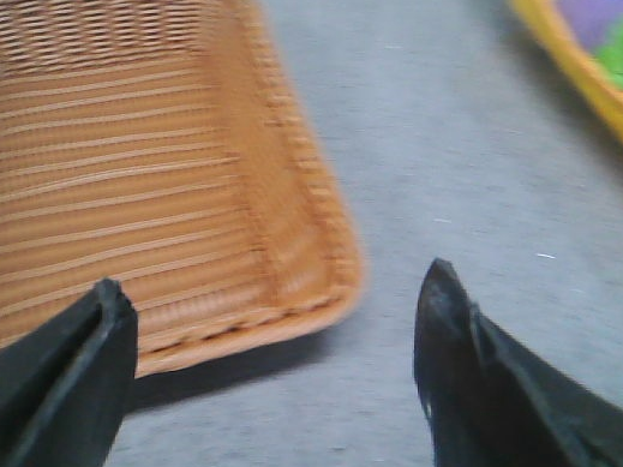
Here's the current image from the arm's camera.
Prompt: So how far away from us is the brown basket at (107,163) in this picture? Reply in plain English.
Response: About 15.8 inches.

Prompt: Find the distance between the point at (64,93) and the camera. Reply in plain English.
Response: Close to 17.6 inches.

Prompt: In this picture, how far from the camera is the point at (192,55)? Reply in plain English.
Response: 19.1 inches from the camera.

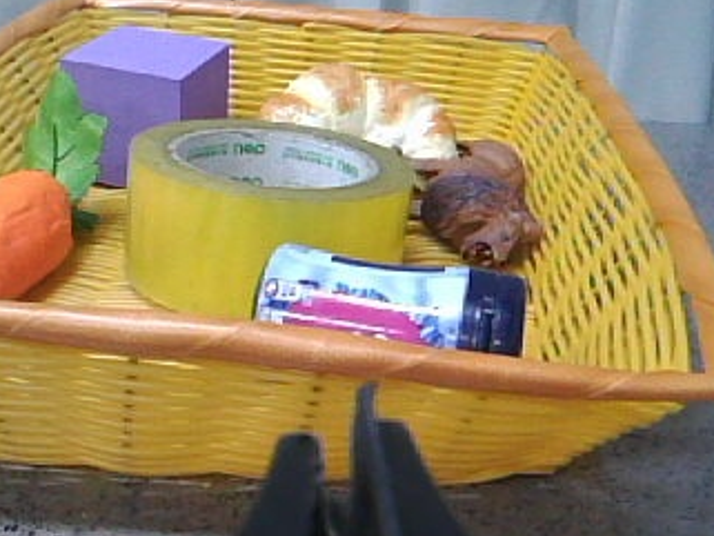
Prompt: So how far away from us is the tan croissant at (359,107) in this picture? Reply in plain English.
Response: About 20.2 inches.

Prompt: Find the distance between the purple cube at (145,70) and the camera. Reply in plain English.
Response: Close to 19.0 inches.

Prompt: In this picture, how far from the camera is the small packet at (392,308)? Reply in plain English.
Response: 12.5 inches from the camera.

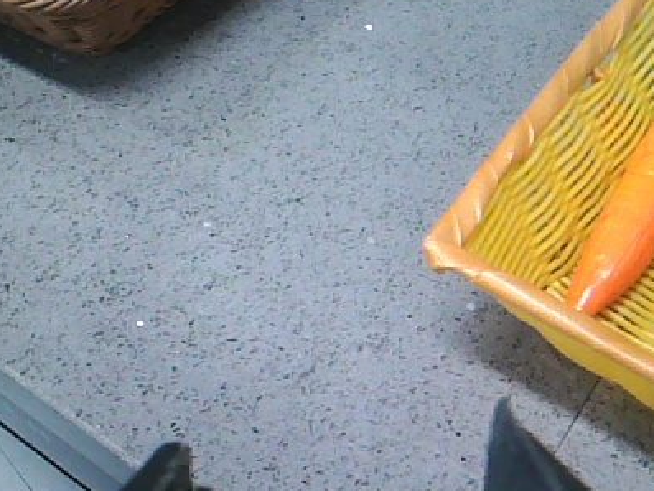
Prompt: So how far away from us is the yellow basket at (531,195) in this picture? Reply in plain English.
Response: About 13.3 inches.

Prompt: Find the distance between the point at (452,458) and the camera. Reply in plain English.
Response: Close to 12.3 inches.

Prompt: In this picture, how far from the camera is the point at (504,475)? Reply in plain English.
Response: 4.0 inches from the camera.

